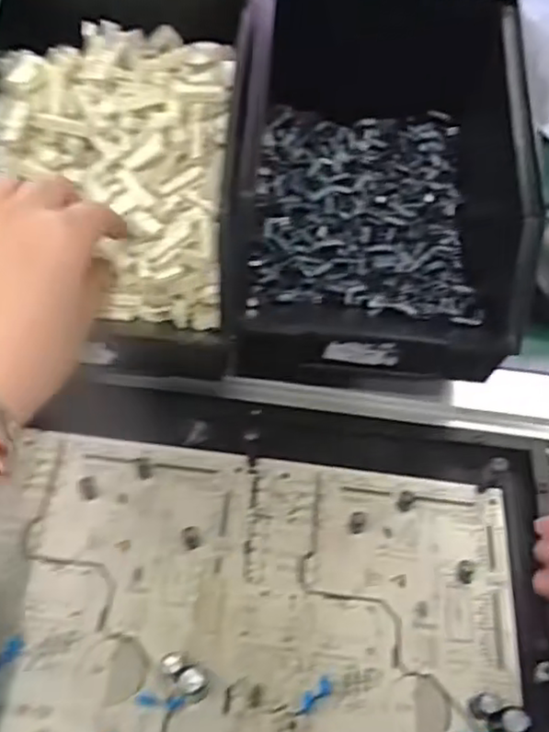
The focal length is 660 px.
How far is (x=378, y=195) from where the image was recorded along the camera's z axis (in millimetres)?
458

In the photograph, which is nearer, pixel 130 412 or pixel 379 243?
pixel 130 412

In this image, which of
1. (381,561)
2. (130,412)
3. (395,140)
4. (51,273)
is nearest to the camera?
(51,273)

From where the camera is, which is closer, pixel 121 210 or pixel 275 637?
pixel 275 637

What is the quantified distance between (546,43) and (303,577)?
37.1 cm

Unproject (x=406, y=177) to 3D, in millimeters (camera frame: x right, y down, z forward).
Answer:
(92, -130, 470)

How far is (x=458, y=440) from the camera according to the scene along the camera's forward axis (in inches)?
15.14

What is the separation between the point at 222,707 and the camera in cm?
29.7

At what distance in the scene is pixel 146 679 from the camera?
301mm

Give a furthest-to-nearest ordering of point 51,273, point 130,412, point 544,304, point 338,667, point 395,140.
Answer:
point 395,140 > point 544,304 > point 130,412 > point 338,667 > point 51,273

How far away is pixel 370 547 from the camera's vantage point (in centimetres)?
34.8

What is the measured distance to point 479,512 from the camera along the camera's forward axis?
0.36 metres

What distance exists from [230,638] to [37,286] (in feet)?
0.61

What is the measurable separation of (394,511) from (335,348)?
0.316 feet

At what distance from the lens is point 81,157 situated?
39.1cm

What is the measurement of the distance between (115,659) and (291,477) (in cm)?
13.0

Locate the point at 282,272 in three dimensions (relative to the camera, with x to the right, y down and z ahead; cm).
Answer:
(0.5, -5.7, 40.9)

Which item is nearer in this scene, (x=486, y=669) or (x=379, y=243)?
(x=486, y=669)

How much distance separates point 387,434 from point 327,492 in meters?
0.05

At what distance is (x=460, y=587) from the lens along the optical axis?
0.34 meters

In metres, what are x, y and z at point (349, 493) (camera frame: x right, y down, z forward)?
(0.042, 0.071, 0.364)

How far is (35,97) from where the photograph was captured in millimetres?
373
